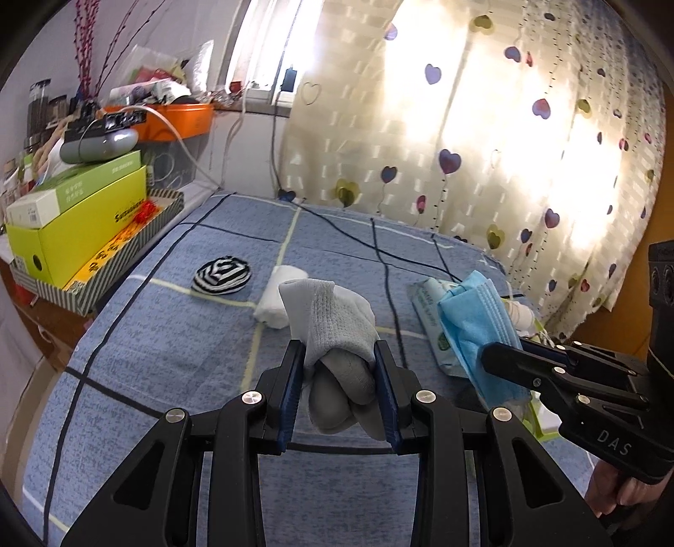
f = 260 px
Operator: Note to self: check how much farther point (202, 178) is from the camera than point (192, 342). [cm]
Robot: My estimate is 37.4 cm.
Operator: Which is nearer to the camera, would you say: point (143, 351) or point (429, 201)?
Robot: Point (143, 351) sits closer.
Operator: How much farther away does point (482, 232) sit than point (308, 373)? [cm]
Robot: I'd say 56.7 cm.
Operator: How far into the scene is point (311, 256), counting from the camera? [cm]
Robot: About 40.8 cm from the camera.
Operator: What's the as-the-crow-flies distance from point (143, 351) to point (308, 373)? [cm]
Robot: Best guess: 20.1 cm.
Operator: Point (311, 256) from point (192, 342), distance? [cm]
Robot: roughly 23.4 cm
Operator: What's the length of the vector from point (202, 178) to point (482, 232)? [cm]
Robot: Looks like 81.8 cm.
